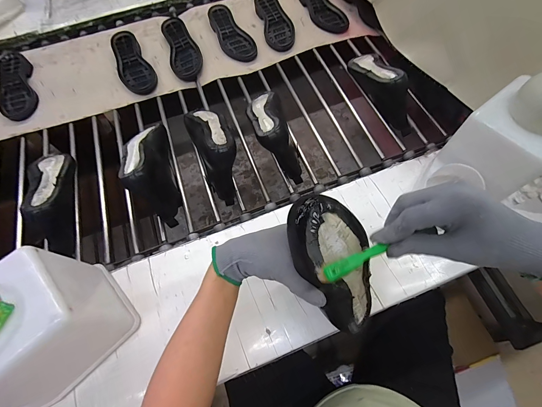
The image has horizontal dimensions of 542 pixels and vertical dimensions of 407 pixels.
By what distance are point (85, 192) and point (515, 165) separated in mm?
808

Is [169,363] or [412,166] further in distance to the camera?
[412,166]

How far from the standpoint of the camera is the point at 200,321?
0.964ft

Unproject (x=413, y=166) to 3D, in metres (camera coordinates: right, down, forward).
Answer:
(0.296, -0.078, 0.555)

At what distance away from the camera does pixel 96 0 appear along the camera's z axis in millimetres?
913

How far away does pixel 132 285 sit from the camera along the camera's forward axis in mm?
484

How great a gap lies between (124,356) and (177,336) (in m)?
0.216

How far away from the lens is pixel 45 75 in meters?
0.799

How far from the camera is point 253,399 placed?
0.530 metres

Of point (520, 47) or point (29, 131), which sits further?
point (29, 131)

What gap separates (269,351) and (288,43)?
2.587ft

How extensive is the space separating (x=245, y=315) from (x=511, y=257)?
14.23 inches

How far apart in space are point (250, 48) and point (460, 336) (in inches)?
44.16

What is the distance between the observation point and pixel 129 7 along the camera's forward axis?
89.0 cm

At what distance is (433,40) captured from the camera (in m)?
0.572

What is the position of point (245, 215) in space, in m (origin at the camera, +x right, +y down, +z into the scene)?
(-0.050, 0.023, 0.566)

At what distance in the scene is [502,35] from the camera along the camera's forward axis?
1.500 feet

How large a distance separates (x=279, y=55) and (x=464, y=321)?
3.361ft

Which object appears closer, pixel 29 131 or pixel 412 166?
pixel 412 166

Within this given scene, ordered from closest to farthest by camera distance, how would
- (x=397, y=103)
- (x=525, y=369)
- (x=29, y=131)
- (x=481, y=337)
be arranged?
(x=397, y=103) < (x=29, y=131) < (x=481, y=337) < (x=525, y=369)

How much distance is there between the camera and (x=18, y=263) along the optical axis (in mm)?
346

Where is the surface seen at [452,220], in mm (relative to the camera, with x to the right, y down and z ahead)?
(151, 14, 222)

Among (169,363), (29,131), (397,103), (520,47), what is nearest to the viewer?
(169,363)
